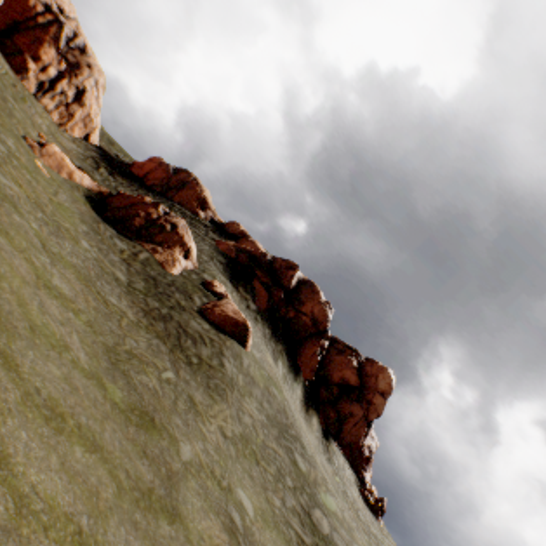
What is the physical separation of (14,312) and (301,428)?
66.2 ft

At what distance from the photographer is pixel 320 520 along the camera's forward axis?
2316 cm

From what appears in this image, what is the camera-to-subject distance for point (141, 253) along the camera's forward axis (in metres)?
29.2

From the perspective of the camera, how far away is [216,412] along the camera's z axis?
2164cm

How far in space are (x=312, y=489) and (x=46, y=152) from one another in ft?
68.3

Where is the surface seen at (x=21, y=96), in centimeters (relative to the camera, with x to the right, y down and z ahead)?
(-1419, -993, 3477)

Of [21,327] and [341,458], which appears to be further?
[341,458]

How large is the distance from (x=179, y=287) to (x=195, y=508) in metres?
14.5

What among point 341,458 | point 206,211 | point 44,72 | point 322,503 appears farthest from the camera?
point 206,211

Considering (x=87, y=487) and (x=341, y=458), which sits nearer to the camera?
(x=87, y=487)

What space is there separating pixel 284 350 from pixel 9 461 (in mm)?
28555

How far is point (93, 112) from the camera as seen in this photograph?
42222mm

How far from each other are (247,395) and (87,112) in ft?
85.9

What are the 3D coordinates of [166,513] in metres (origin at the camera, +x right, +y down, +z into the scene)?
(-2.60, 6.02, 13.73)

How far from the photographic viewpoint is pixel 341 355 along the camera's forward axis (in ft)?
154

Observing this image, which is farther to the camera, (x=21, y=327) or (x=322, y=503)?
(x=322, y=503)

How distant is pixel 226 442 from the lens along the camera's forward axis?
2080 cm

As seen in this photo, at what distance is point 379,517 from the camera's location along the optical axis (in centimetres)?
4145

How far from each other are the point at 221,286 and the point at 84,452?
19.7 m

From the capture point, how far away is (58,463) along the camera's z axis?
10711 mm

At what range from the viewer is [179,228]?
32419 millimetres

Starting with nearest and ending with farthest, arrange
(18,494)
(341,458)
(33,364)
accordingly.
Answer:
(18,494) < (33,364) < (341,458)

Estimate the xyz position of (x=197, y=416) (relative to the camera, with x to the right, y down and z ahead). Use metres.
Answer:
(-2.64, 5.23, 20.08)
